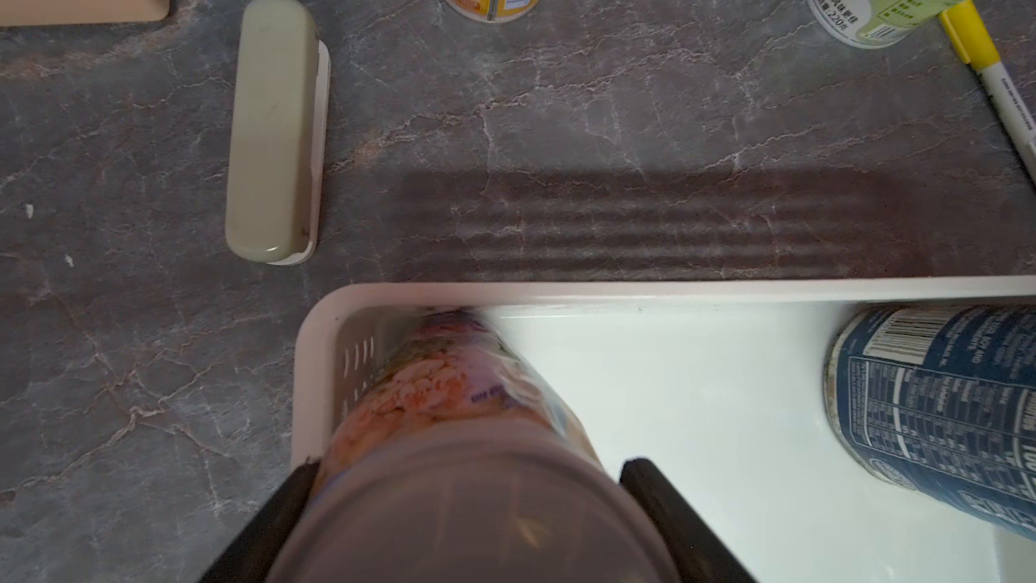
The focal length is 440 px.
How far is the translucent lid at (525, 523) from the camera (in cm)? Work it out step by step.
Real size ≈ 5.1 cm
Opposite edges: (299, 523), (650, 523)
Size in the image = 650 - 299 = 351 px
Depth = focal length · real size / size in the image = 440 · 5.1 / 351 = 6.4 cm
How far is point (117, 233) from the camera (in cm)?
20.5
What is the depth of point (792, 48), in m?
0.25
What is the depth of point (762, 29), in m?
0.25
